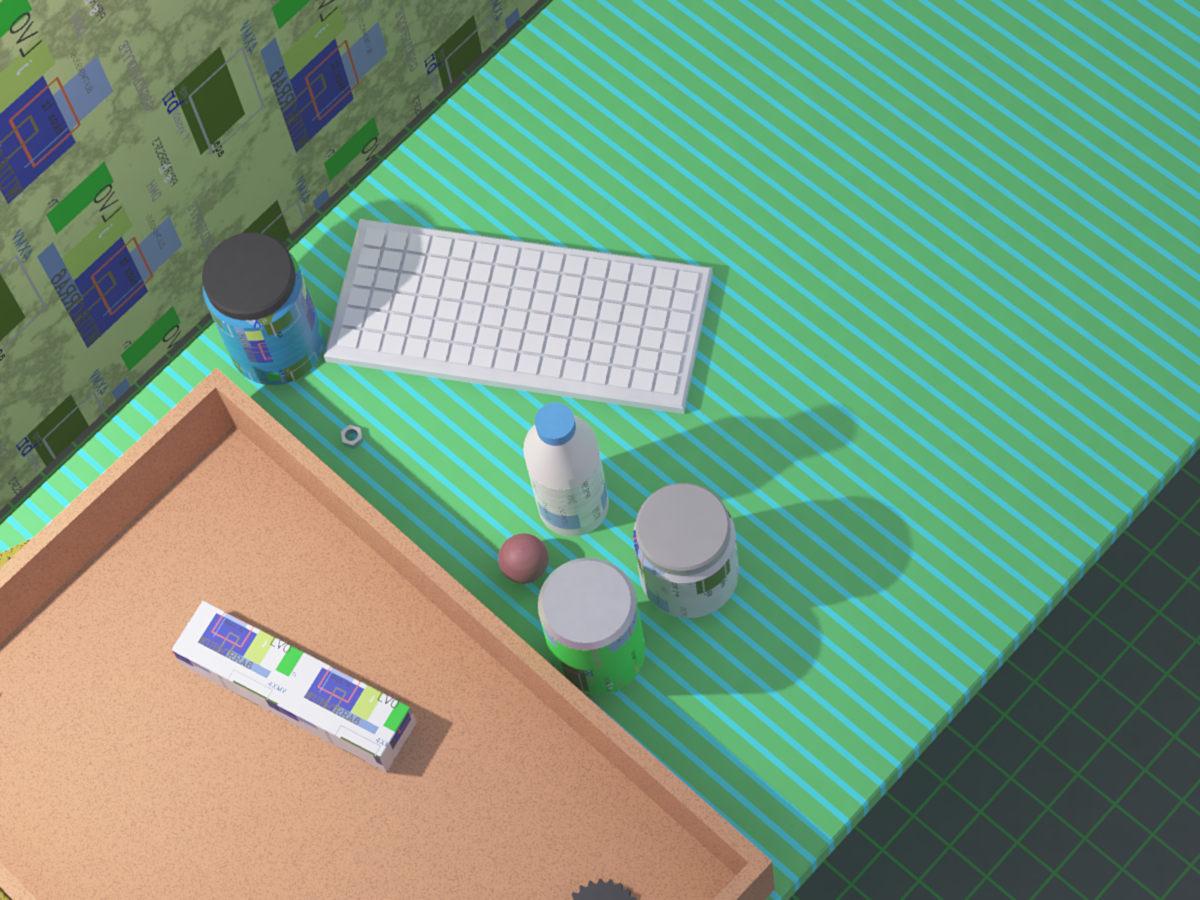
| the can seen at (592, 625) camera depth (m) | 2.12 |
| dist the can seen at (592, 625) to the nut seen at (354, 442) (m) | 0.30 |
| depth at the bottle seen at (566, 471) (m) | 2.16 |
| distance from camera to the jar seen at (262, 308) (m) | 2.23 |
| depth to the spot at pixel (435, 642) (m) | 2.24 |
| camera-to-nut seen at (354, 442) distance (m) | 2.31 |
